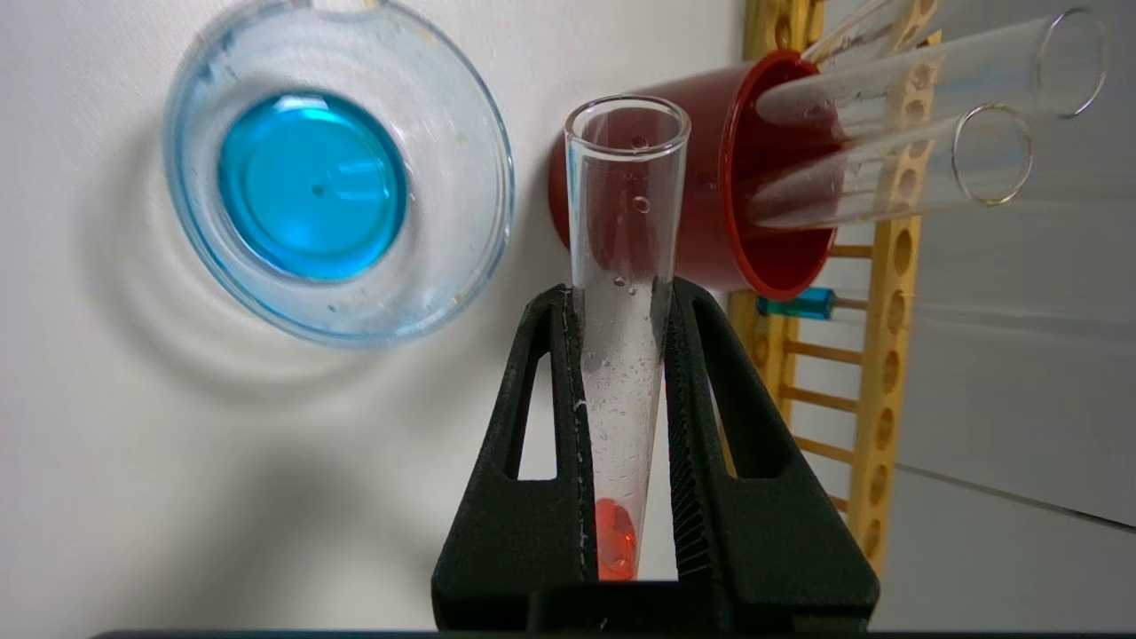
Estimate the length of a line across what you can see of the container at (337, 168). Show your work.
Physical size ≈ 11.0 cm
Edges: (167, 173), (512, 173)
Size in pixels = 512 − 167 = 345 px
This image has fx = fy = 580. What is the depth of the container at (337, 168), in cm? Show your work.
Depth = focal length × physical size ÷ size in pixels = 580 × 11.0 ÷ 345 = 18.5 cm
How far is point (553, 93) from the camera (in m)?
0.234
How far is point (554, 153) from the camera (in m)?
0.235
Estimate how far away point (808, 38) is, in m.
0.333
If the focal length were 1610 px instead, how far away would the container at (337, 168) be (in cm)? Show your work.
Depth = focal length × physical size ÷ size in pixels = 1610 × 11.0 ÷ 345 = 51.3 cm
